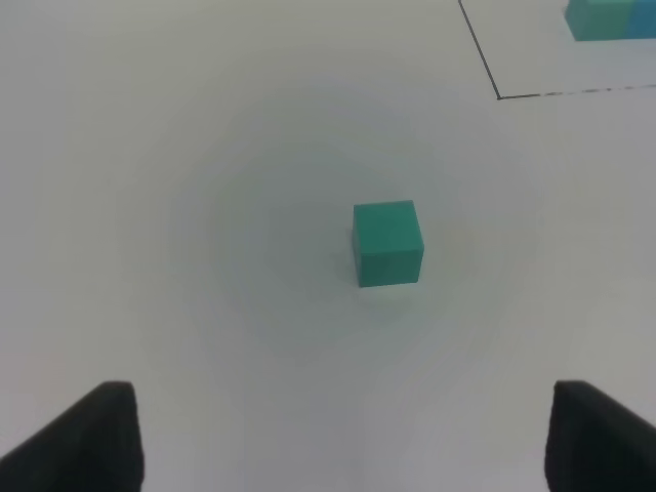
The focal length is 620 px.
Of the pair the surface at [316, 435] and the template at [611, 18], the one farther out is the template at [611, 18].
